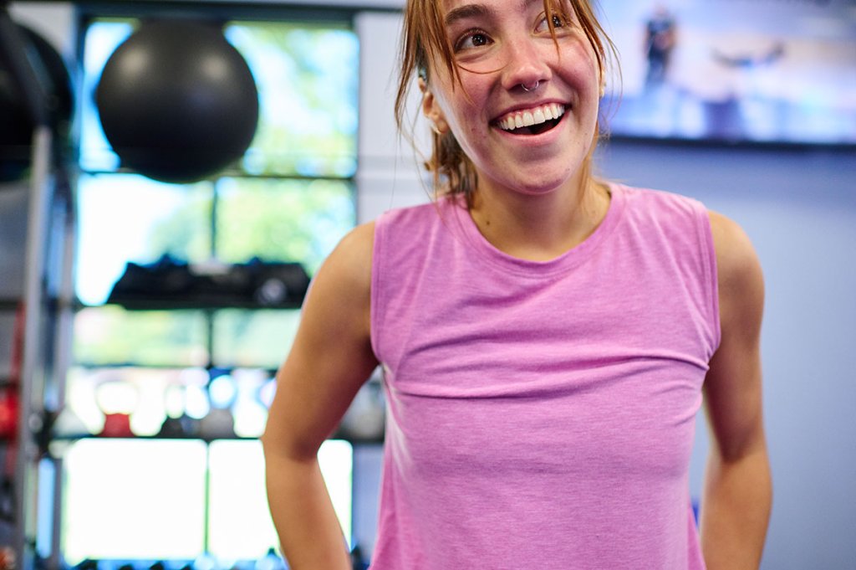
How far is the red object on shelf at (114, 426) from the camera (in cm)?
323.2
